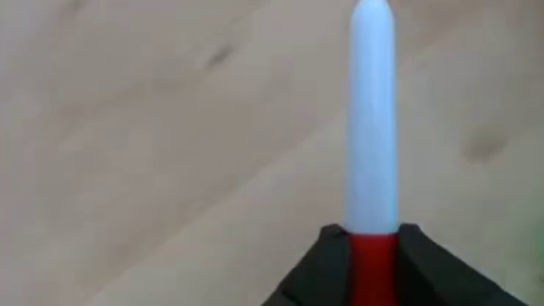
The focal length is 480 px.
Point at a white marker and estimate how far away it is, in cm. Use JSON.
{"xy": [374, 158], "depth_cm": 11.5}
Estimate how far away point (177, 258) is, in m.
0.157
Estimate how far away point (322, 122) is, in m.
0.170
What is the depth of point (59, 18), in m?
0.162
